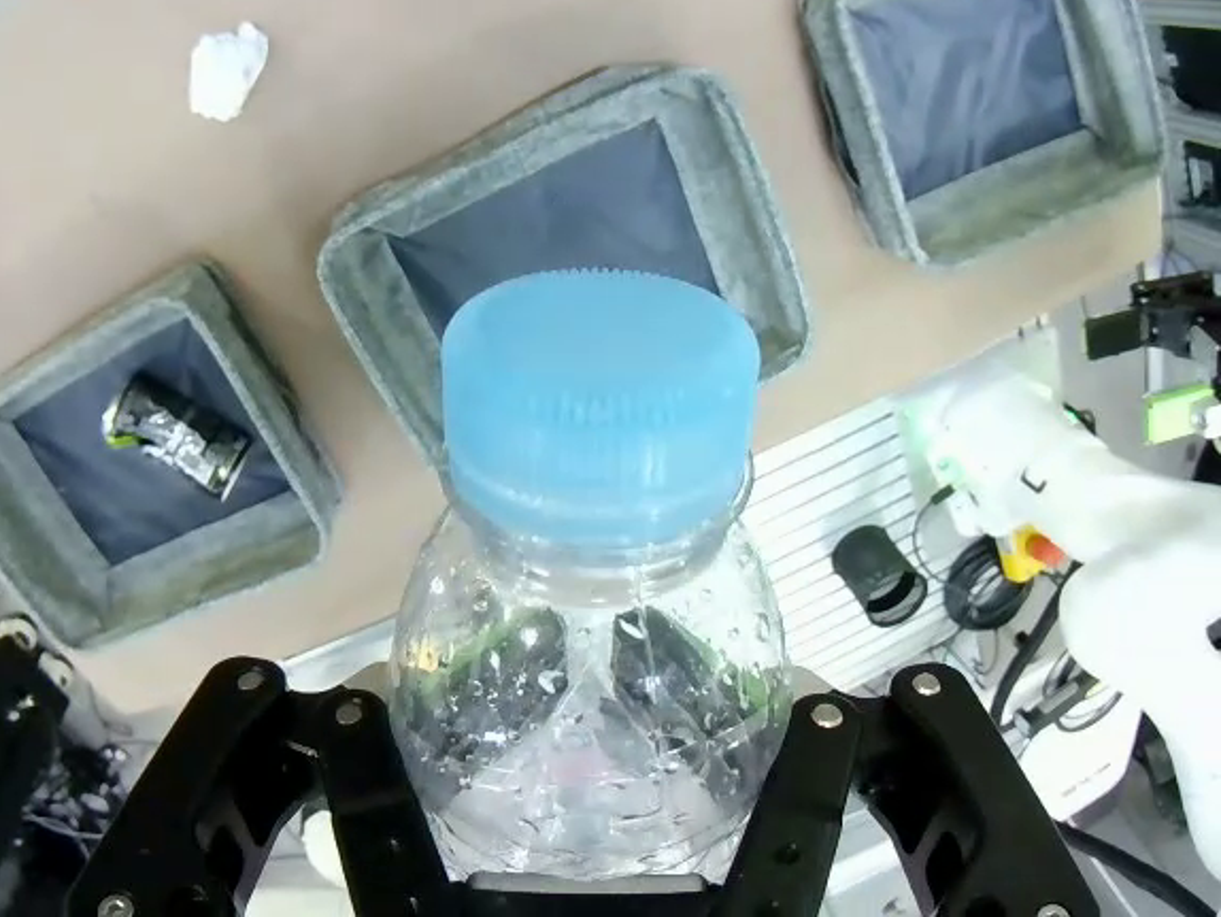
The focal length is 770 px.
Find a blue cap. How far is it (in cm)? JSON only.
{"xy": [598, 394], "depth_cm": 7.8}
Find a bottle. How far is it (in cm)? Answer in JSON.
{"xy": [590, 698], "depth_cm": 8.8}
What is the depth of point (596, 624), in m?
0.09
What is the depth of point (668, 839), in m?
0.09
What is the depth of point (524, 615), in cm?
9.0
